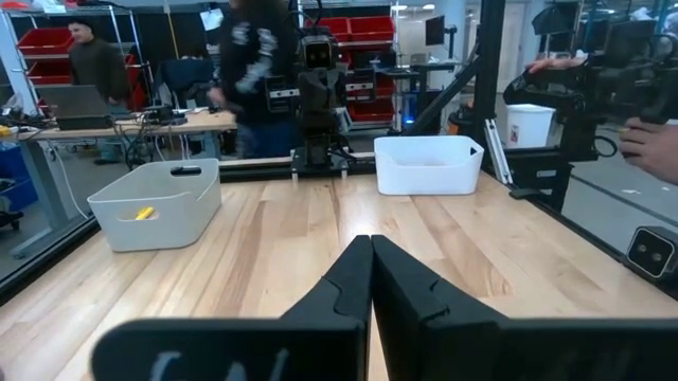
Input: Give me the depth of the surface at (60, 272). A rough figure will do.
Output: Maybe 17in.
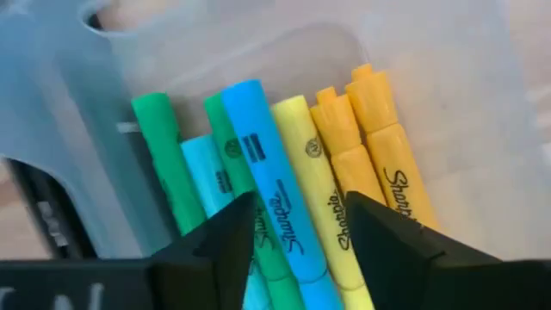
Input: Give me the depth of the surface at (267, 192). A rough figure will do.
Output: Maybe 5in.
